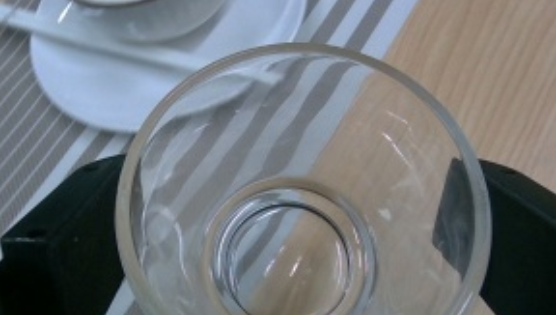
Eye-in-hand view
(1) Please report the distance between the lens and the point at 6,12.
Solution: approximately 30.1 cm
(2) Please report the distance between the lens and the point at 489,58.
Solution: approximately 26.5 cm
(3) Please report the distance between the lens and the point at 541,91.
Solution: approximately 25.3 cm
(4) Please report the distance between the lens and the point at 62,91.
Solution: approximately 27.8 cm
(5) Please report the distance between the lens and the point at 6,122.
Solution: approximately 29.1 cm
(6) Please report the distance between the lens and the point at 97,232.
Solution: approximately 7.8 cm
